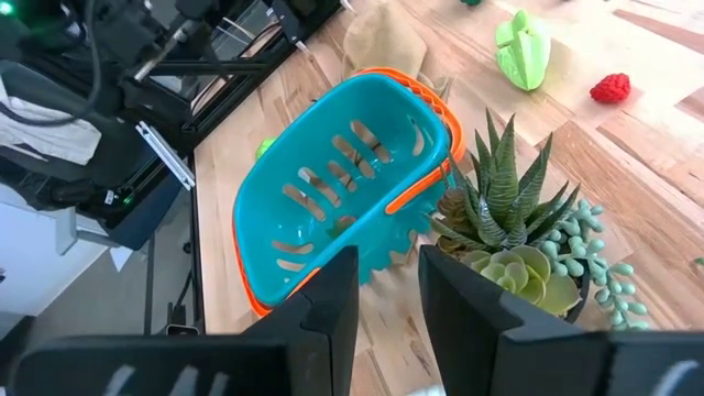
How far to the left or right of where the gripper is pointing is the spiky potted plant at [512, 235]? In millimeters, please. Close to 82 mm right.
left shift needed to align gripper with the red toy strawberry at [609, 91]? No.
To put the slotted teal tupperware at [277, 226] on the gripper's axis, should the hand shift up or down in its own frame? You'd move down.
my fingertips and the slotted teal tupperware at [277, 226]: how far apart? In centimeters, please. 31.2 cm, roughly.
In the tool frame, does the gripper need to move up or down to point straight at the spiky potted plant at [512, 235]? The gripper should go down.
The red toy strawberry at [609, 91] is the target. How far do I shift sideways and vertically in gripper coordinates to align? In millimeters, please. Go 195 mm right and 36 mm up.
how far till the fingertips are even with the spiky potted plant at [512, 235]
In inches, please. 3.8 in from the fingertips.
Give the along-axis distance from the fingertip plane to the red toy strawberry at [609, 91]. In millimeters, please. 207 mm.
